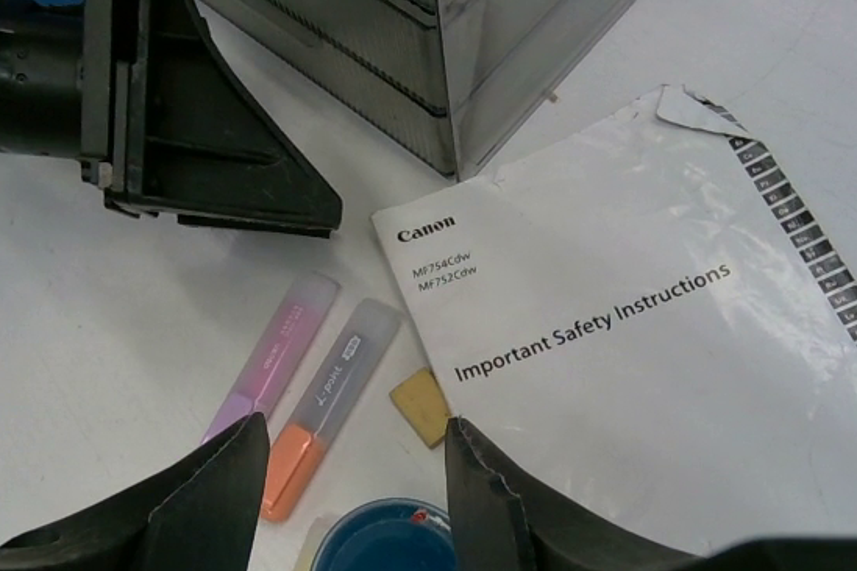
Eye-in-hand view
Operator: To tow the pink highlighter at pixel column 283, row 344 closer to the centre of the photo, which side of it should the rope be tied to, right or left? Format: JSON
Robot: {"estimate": "right"}
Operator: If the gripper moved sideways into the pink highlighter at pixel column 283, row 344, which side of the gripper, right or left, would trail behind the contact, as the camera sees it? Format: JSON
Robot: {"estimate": "right"}
